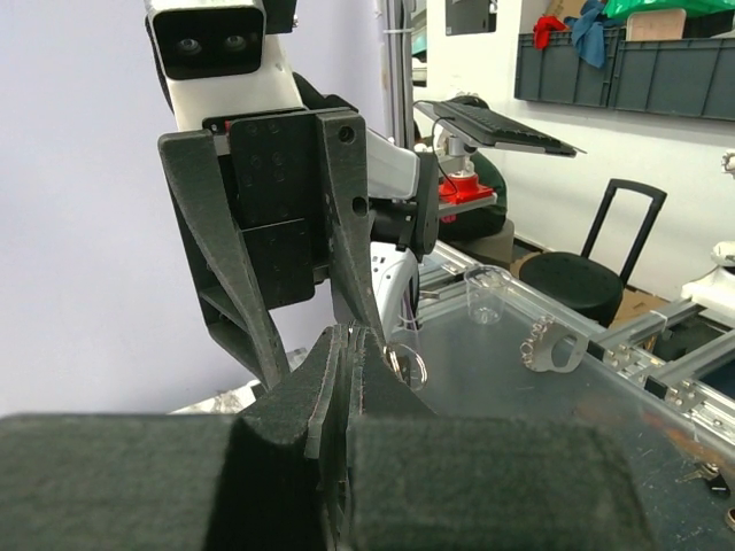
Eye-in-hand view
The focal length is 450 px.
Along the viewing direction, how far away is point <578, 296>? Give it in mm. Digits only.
1278
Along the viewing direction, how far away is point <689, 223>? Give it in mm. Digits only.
2007
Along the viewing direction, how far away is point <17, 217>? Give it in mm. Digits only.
553
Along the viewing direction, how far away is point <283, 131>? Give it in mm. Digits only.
200
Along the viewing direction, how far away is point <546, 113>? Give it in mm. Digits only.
2483
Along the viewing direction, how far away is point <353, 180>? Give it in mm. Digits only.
205
